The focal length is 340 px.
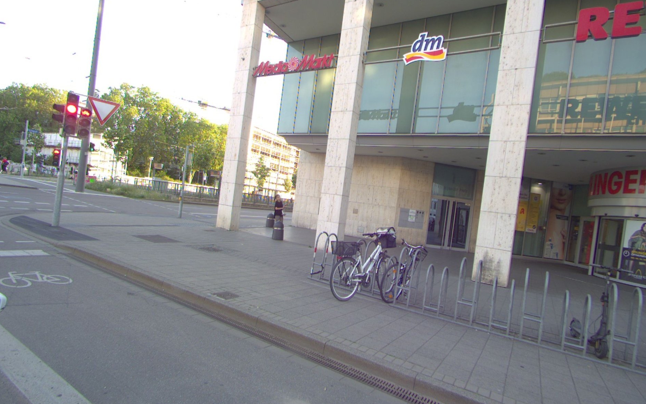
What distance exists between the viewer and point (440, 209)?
3571 cm

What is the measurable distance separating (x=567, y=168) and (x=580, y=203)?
17.7 feet

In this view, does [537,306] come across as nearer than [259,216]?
Yes

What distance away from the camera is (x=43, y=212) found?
41.1 feet

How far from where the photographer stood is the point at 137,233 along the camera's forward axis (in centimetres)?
1027

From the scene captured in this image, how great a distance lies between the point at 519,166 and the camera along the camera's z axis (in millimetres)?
8665

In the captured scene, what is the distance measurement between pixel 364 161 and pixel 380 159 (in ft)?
2.71

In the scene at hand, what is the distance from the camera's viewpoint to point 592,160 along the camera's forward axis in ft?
39.4

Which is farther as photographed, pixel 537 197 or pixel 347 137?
pixel 537 197

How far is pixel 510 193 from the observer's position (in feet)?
28.7

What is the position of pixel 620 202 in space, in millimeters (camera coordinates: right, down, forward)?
(10990, 12, 12495)

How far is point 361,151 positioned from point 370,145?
166 cm

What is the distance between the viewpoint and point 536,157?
12.8m

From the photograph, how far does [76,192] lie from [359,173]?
1881 cm

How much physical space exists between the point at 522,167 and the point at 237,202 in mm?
10347

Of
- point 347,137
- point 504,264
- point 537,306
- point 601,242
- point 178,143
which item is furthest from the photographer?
point 178,143

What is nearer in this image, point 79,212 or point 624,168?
point 624,168

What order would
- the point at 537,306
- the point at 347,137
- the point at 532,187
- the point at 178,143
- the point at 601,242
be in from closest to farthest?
the point at 537,306
the point at 347,137
the point at 601,242
the point at 532,187
the point at 178,143

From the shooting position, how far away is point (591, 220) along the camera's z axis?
17.0m

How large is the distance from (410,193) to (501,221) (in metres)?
8.10

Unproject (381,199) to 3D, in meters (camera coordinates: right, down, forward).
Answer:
(2.96, -0.14, 17.15)

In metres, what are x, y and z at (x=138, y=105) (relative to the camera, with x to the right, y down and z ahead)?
(-41.74, -20.89, 77.37)

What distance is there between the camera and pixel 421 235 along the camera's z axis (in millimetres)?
16945
